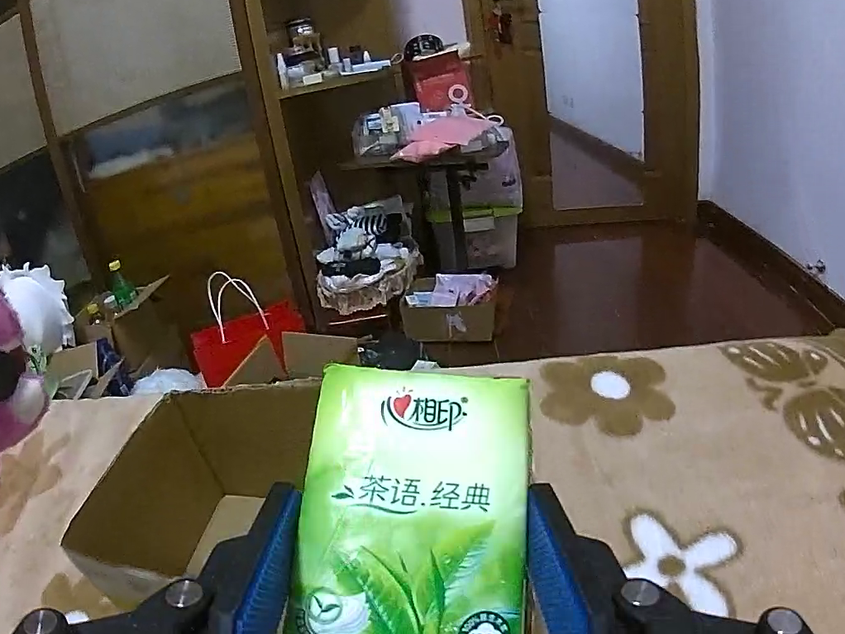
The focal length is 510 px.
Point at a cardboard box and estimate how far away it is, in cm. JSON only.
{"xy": [466, 321], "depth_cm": 127.5}
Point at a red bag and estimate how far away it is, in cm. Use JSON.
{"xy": [218, 347], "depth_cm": 92.4}
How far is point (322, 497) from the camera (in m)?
0.11
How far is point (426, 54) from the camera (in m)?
1.45
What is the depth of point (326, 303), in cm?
133.7
